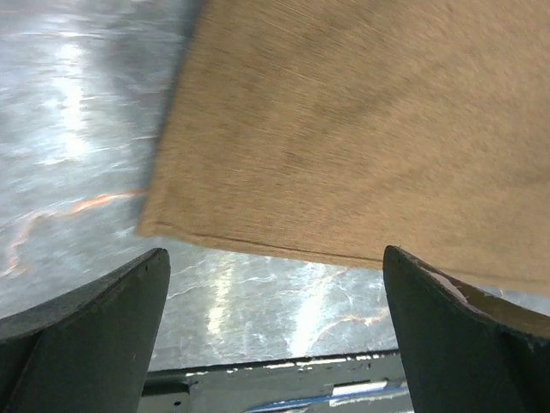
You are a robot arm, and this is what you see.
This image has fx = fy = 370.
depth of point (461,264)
336mm
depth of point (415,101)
235mm
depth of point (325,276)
296mm
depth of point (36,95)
175mm
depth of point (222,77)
194mm
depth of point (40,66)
170mm
